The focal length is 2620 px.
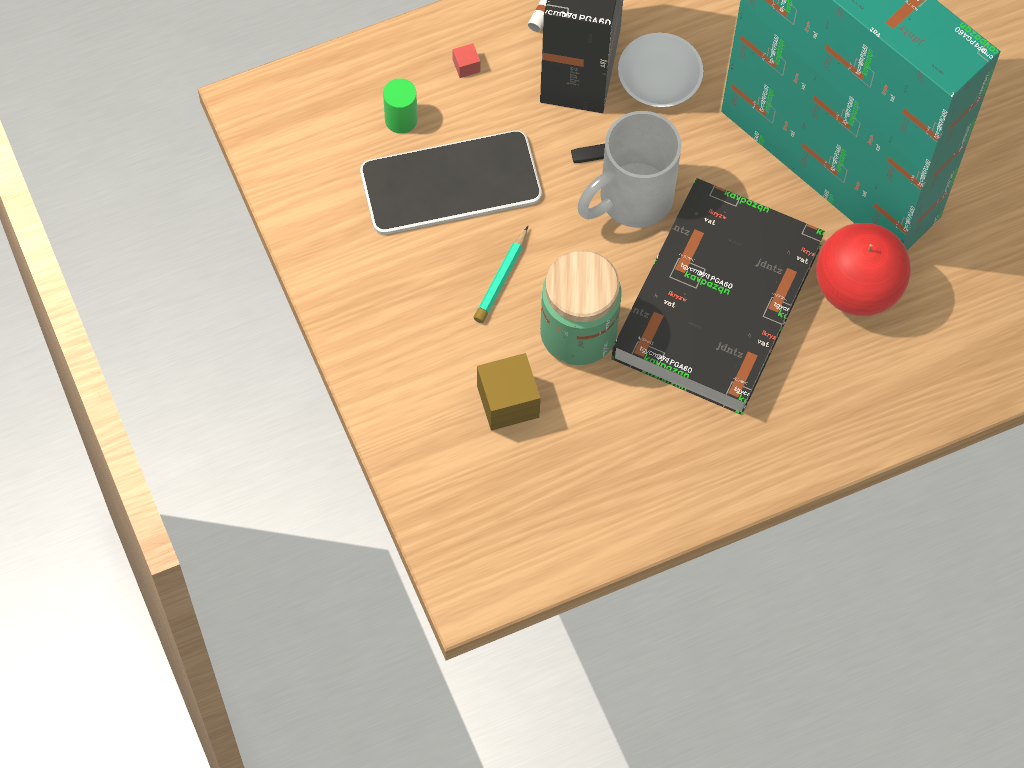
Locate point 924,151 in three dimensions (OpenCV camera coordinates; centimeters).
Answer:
(34.7, -19.5, 220.0)

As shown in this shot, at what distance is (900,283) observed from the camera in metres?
2.31

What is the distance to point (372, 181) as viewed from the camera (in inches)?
94.27

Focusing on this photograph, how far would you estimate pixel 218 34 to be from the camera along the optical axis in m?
3.55

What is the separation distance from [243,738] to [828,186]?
1169 mm

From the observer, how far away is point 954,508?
329.4 cm

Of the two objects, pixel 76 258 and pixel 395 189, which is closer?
pixel 395 189

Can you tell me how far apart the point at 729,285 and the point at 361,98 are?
39.3 centimetres

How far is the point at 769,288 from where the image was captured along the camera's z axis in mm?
2333

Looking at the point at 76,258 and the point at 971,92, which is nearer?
the point at 971,92

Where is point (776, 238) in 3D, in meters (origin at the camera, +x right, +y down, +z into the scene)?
(0.238, -0.131, 2.352)

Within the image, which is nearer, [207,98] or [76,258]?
[207,98]

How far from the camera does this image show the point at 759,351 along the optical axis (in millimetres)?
2309

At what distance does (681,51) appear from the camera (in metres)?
2.45

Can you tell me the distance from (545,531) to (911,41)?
52.3cm

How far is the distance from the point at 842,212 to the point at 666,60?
0.22 metres

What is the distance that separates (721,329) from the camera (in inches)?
91.20
